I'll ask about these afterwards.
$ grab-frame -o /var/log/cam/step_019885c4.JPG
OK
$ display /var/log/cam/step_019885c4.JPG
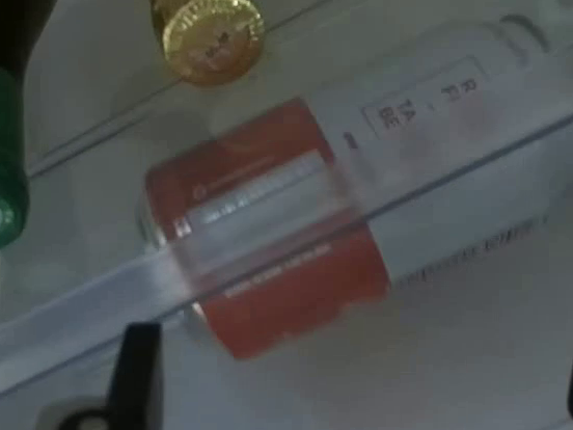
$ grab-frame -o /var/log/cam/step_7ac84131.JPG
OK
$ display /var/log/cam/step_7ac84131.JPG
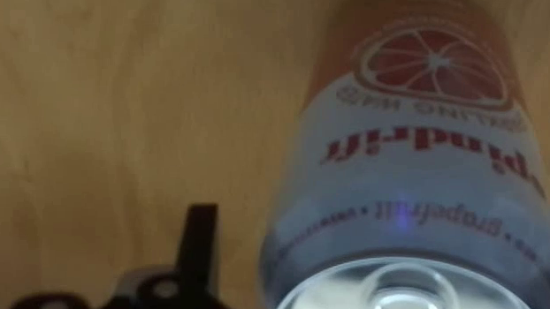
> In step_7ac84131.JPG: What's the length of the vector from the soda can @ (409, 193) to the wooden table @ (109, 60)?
Roughly 15.1 centimeters in a straight line.
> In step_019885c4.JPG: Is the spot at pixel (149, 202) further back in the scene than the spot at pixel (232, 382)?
Nope.
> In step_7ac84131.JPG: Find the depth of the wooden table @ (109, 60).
Somewhere near 24.3 centimeters.
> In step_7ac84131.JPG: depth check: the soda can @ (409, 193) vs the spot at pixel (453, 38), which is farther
The spot at pixel (453, 38) is the farther one.
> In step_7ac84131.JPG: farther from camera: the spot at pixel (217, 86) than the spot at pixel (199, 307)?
Yep.
